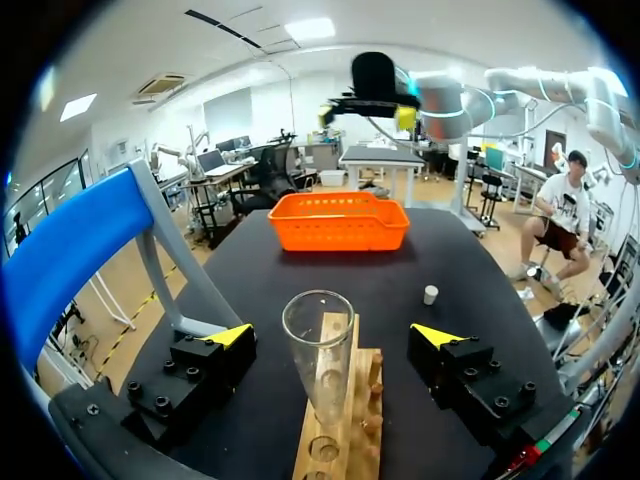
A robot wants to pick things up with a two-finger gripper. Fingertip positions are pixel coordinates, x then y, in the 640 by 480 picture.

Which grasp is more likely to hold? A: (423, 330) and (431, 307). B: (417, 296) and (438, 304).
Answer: B

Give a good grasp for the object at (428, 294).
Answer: [[417, 295], [440, 303]]

